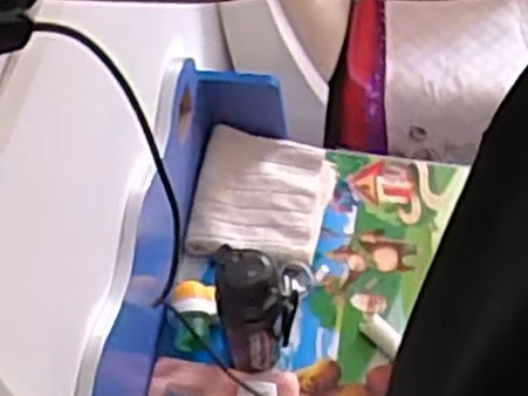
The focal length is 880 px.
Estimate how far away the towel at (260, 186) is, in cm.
117.3
